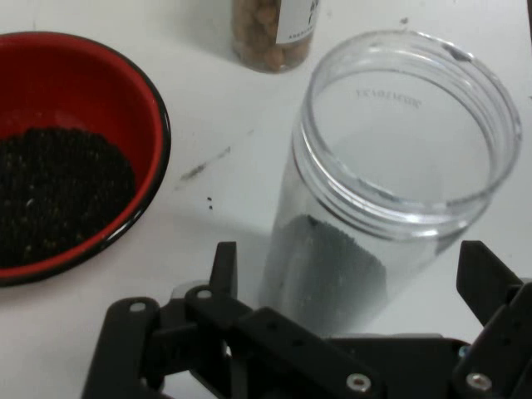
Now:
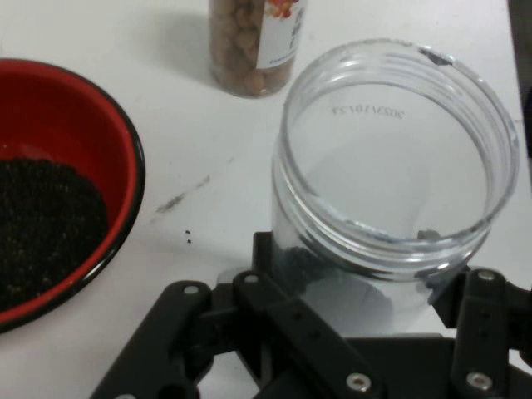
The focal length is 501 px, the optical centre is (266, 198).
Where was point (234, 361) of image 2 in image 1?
hidden
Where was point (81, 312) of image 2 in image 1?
[111, 269]
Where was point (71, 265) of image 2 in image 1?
[101, 224]
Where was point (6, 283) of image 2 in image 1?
[43, 238]
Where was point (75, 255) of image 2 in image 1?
[105, 215]
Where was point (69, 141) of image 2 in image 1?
[99, 111]
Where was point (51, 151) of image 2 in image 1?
[83, 121]
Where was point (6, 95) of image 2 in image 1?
[41, 66]
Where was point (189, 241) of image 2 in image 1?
[210, 207]
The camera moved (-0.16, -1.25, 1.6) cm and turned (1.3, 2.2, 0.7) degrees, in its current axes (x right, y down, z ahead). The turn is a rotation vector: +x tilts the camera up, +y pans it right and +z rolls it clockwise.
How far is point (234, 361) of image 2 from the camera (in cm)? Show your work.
Same point in image 1: hidden, so can't triangulate
Estimated depth ≈ 27.4 cm
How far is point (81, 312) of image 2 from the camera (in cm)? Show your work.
Same point in image 1: (111, 269)
Lens distortion: small
Corrected for the turn = (111, 269) rotated by (-1.3, -2.2, -0.7) degrees = (90, 284)
Parallax in y = 284 - 312 = -28 px
Pixels from centre = 284 - 198 = 86 px
Depth = (focal length · move down - pixels from centre · move ahead) / parallax = (501 · (-1.25) - 86 · 1.6) / (-28) = (-626.25 - 137.6) / (-28) = -763.85 / (-28) = 27.3 cm
